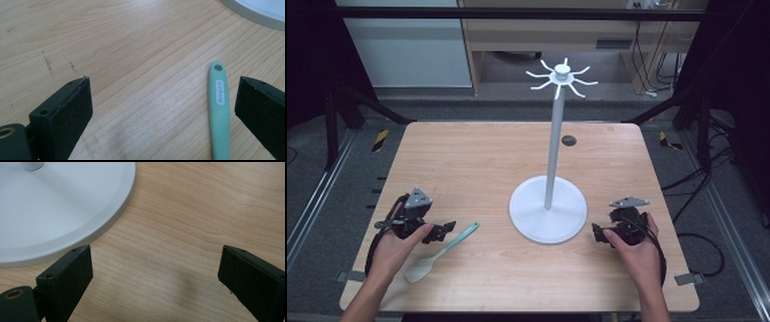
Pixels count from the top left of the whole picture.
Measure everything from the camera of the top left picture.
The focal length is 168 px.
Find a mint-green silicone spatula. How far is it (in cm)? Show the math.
Location: (220, 113)
Edge pixels: (208, 114), (229, 114)
Size in pixels = 229 - 208 = 21 px
Actual size ~ 1.7 cm
Depth = focal length * actual size / size in pixels = 168 * 1.7 / 21 = 13.6 cm
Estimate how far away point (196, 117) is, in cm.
14.8
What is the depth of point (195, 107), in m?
0.153
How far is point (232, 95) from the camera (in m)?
0.158
